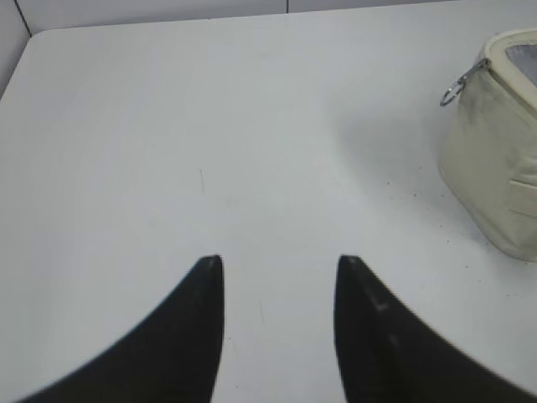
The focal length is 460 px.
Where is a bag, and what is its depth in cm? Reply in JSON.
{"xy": [511, 144], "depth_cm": 34.7}
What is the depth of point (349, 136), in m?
0.51
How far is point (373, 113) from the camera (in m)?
0.54
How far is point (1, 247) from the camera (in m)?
0.42
